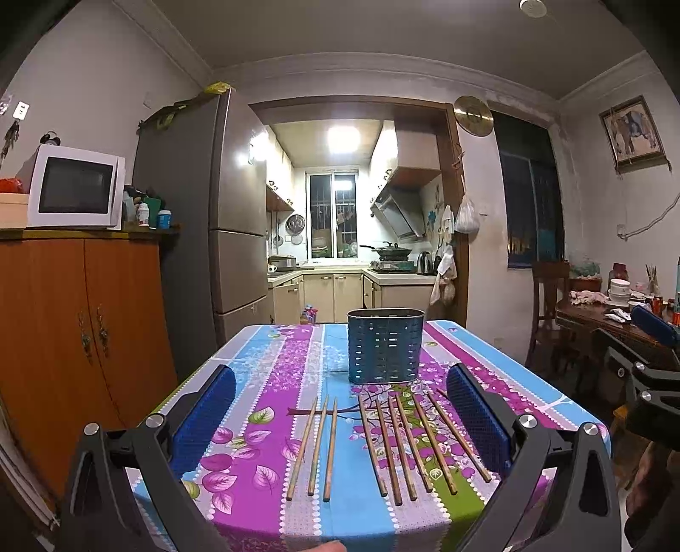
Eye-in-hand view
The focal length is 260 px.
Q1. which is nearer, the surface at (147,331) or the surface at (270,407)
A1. the surface at (270,407)

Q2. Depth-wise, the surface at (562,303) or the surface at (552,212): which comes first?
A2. the surface at (562,303)

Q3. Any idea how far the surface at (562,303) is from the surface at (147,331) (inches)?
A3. 75.6 inches

